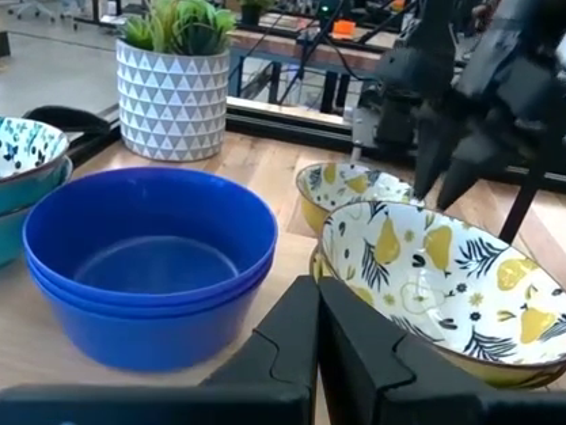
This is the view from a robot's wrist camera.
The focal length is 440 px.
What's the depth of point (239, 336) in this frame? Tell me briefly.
Looks like 0.250 meters.

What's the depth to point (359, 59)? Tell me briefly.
Maybe 1.631 meters.

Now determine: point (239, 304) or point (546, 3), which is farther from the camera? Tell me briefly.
The farther one is point (546, 3).

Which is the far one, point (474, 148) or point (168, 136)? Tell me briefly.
The farther one is point (168, 136).

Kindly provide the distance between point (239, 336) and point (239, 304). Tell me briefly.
They're about 0.050 meters apart.

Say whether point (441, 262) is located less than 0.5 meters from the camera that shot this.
Yes.

